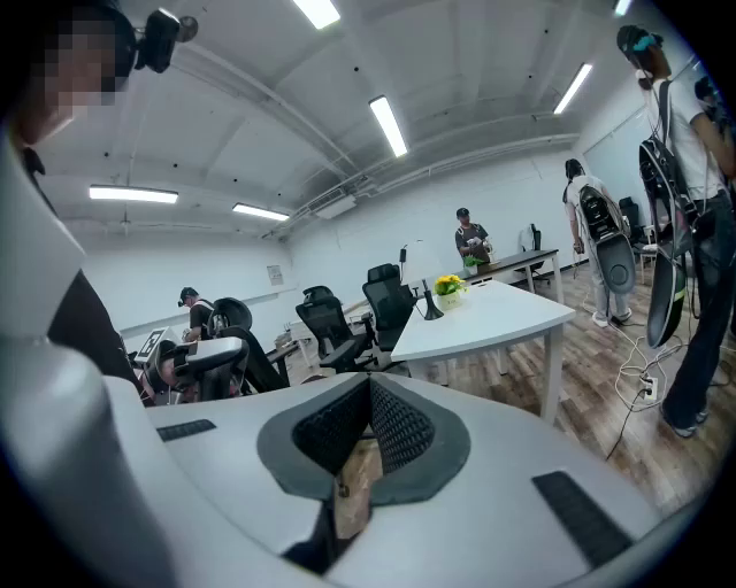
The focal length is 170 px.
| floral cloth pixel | Not in frame. |
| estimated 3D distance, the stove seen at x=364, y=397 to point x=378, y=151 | Stove not found. |
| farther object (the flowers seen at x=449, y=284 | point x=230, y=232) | Point x=230, y=232. |
